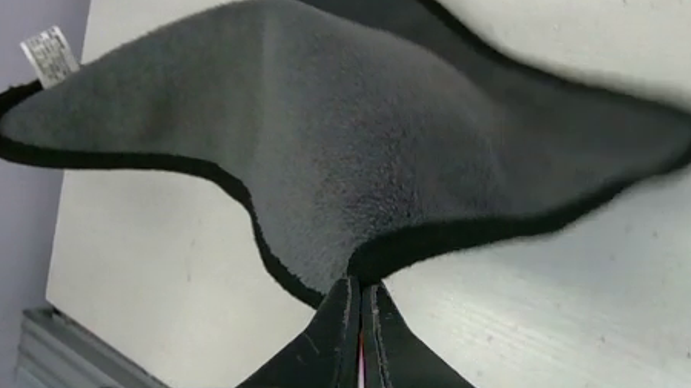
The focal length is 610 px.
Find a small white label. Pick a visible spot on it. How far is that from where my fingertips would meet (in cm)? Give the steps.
Where the fingertips would meet: at (361, 294), depth ≈ 14.9 cm
Small white label: at (49, 54), depth ≈ 29.8 cm
Ahead = object depth - fingertip depth = 29.8 - 14.9 = 14.9 cm
Right of the fingertips ≈ -15.6 cm
Down from the fingertips ≈ -10.1 cm
Distance = √(ahead² + right² + down²) = √(14.9² + (-15.6)² + (-10.1)²) = 23.8 cm
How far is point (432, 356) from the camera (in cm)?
9.3
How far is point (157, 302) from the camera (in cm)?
61.3
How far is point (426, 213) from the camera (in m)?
0.19
